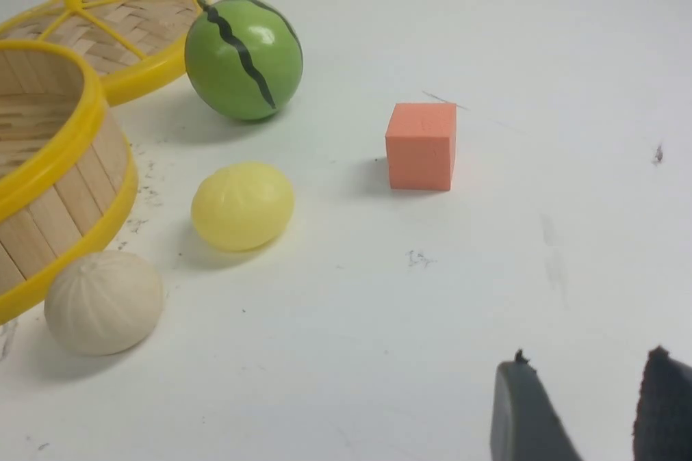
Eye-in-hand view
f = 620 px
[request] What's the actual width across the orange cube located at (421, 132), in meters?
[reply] Approximately 0.035m
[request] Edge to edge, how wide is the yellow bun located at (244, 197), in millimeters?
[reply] Approximately 52mm
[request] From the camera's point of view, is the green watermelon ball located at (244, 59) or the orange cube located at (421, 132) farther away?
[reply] The green watermelon ball
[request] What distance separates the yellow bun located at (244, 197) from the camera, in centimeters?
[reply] Approximately 30.5cm
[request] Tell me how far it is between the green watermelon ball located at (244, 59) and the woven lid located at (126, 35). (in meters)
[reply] Approximately 0.174m
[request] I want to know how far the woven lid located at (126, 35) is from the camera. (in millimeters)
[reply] Approximately 488mm
